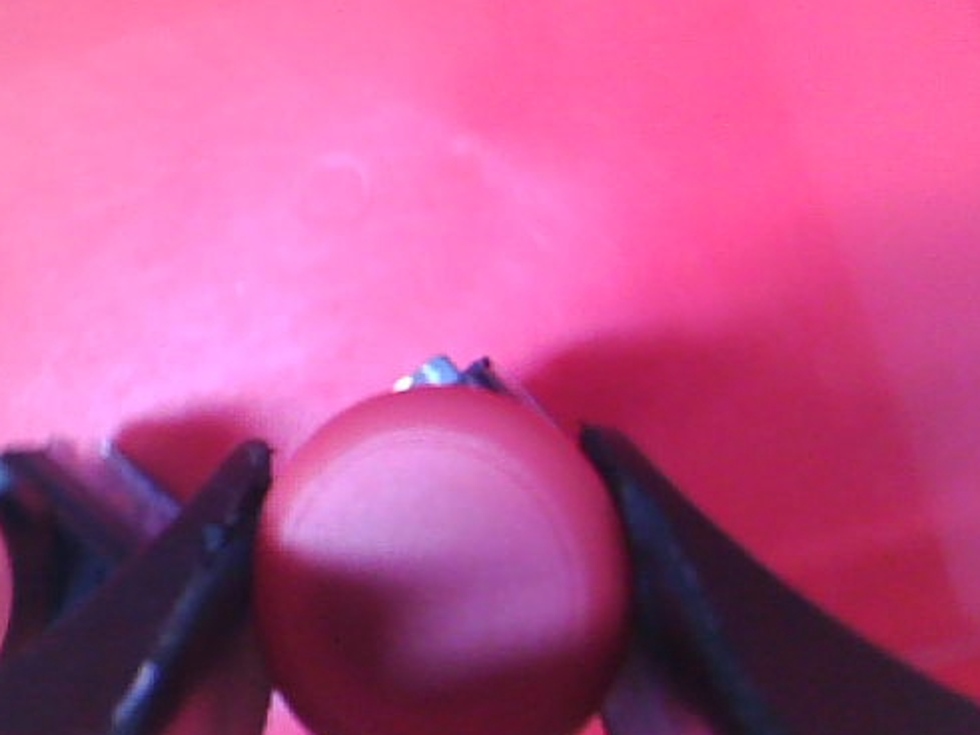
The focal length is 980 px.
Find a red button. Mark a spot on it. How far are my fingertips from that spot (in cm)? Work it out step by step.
Where the fingertips would meet: pixel (443, 514), depth ≈ 11.7 cm
Red button: pixel (446, 572), depth ≈ 8.6 cm
Ahead = object depth - fingertip depth = 8.6 - 11.7 = -3.1 cm
Right of the fingertips ≈ -0.1 cm
Down from the fingertips ≈ -0.3 cm
Straight-line distance = sqrt(ahead^2 + right^2 + down^2) = sqrt((-3.1)^2 + (-0.1)^2 + (-0.3)^2) = 3.1 cm
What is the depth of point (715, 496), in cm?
18.1
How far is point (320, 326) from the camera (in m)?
0.198
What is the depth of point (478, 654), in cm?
8.4
